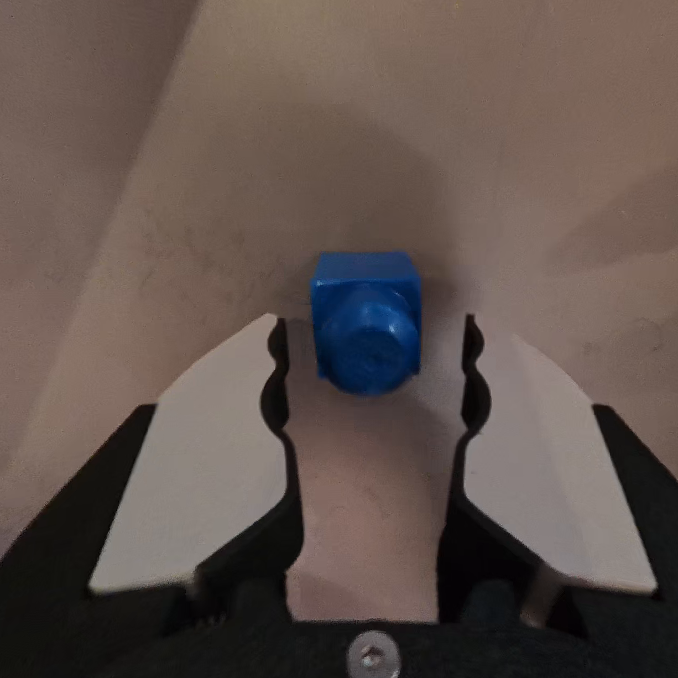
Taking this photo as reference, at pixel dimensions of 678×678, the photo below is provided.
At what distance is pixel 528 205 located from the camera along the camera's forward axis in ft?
0.496

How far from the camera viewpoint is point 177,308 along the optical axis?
0.171 m

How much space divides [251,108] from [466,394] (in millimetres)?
111

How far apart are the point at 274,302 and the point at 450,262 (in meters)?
0.066

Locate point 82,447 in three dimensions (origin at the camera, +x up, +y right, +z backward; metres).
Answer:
(-0.045, -0.105, -0.195)

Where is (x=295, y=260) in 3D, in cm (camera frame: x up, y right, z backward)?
(2.8, -1.5, -16.2)

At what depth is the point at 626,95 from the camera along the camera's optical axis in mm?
137

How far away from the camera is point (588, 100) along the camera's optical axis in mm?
138

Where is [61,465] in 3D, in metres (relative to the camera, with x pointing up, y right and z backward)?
(-0.054, -0.116, -0.198)

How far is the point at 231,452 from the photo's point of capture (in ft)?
0.268

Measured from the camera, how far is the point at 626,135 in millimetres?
141

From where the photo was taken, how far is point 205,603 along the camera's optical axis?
6.4 cm

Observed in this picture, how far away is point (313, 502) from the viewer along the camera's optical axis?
202mm

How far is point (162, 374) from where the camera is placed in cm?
18.1
